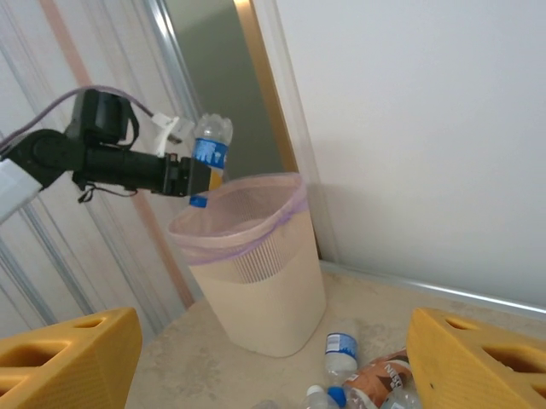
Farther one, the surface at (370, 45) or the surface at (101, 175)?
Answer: surface at (370, 45)
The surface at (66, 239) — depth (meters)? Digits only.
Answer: 0.746
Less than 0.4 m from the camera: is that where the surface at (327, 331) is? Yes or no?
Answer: no
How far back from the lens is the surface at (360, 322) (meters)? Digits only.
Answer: 0.691
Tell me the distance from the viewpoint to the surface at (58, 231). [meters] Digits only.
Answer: 0.732
